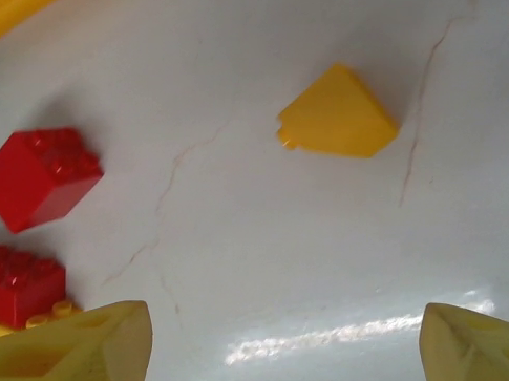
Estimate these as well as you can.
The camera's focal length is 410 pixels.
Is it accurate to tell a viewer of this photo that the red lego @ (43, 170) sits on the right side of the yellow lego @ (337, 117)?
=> no
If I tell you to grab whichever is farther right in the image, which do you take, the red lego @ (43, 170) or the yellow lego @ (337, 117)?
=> the yellow lego
